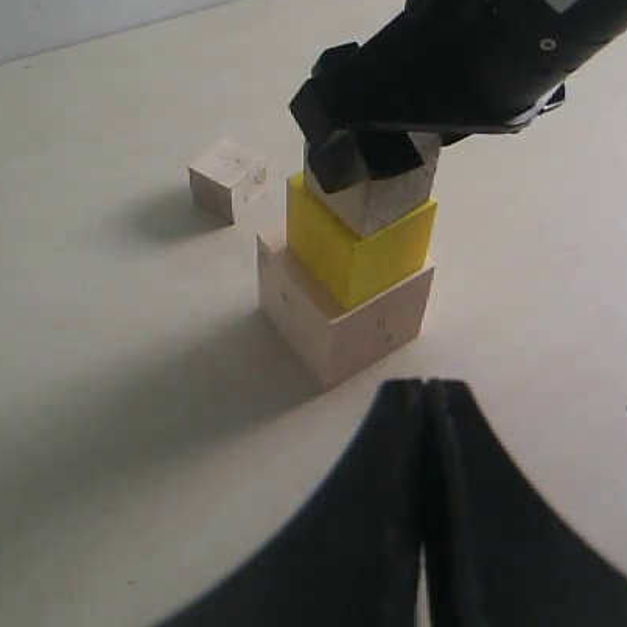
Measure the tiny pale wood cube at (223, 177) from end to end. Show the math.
Actual size: about 5.1 cm
Edge pixels: (194, 161), (257, 196)
Apparent size = sqrt((257 - 194)^2 + (196 - 161)^2) = 72 px
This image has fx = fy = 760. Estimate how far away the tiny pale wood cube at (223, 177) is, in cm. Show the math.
Distance from the camera = focal length * actual size / apparent size = 760 * 5.1 / 72 = 53.8 cm
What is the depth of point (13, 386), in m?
0.466
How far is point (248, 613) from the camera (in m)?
0.060
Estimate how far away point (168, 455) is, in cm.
45.0
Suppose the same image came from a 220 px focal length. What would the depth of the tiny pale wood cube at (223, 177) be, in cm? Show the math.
Distance from the camera = focal length * actual size / apparent size = 220 * 5.1 / 72 = 15.6 cm
